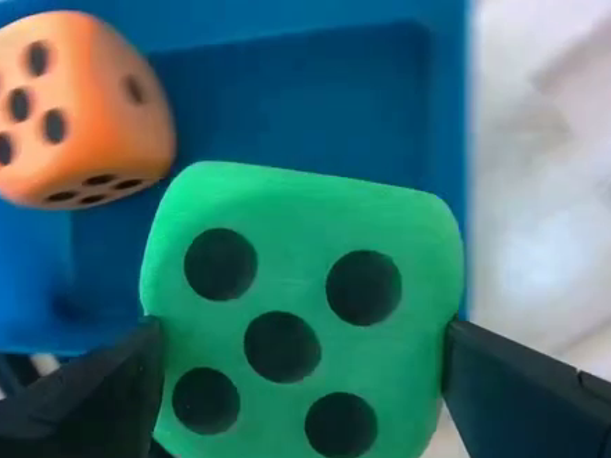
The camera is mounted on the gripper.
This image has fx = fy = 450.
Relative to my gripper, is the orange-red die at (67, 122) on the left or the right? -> left
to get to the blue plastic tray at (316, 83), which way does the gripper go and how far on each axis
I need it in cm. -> right 1.9 cm, then up 5.9 cm, then forward 17.4 cm
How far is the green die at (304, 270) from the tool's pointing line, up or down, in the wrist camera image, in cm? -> up 1.8 cm
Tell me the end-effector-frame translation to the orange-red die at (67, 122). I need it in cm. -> left 10.0 cm, then up 4.2 cm, then forward 11.5 cm
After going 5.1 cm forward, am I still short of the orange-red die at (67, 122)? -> yes
